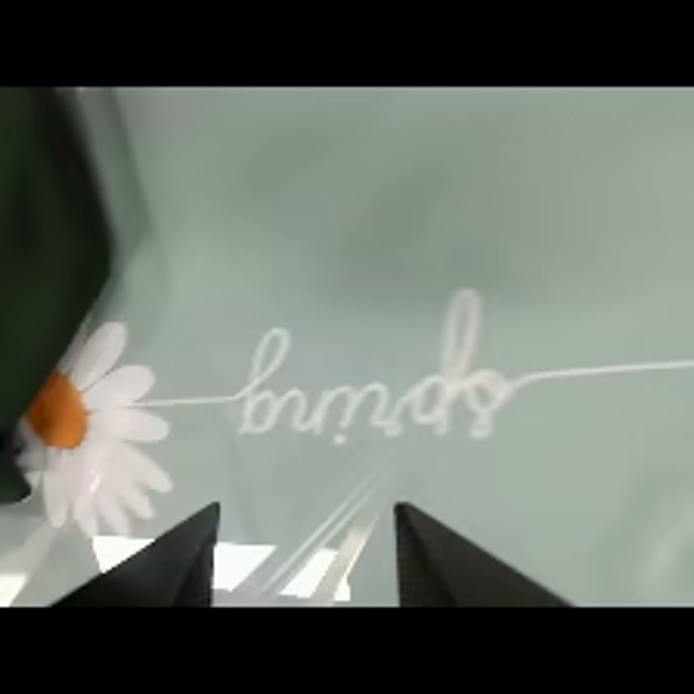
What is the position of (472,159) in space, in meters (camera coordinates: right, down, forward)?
(0.048, -0.064, 0.200)

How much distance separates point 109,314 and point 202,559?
14.1 cm

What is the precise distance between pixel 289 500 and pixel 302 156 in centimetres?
12.8

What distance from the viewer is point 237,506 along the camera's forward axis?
11.34 inches

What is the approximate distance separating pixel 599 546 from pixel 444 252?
10.5 centimetres

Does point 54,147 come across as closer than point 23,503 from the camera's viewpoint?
Yes

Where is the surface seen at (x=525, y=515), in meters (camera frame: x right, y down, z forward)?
(0.073, 0.043, 0.233)

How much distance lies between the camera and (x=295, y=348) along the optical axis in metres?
0.249

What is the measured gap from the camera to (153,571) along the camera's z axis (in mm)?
146

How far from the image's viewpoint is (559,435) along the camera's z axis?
218mm

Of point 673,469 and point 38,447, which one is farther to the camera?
point 38,447

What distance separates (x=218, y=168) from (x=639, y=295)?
0.136 meters

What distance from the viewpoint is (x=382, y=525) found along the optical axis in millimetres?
260

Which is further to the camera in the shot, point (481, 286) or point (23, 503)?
point (23, 503)

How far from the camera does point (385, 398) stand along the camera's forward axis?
241 mm

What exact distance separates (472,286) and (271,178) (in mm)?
74

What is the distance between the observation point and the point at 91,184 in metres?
0.264

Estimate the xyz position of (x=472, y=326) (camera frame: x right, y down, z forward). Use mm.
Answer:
(53, -18, 218)

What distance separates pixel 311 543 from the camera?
0.913 feet

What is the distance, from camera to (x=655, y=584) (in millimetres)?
219
